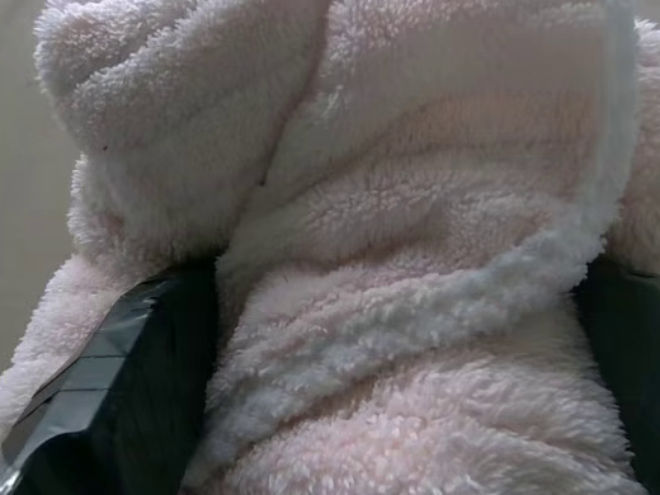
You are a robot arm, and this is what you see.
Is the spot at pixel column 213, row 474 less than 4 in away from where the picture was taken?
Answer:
Yes
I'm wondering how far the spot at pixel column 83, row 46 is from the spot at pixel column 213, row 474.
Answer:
roughly 2.5 in
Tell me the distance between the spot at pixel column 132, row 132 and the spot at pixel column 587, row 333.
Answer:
Estimated: 3.1 in.
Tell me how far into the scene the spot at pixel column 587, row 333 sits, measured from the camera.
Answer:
The camera is 3.2 in from the spot at pixel column 587, row 333.
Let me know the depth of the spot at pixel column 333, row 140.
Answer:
About 2.9 in from the camera.
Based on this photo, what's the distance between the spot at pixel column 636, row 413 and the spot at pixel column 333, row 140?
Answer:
Somewhere around 2.3 in.
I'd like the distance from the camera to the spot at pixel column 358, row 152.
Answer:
Close to 3.0 in.
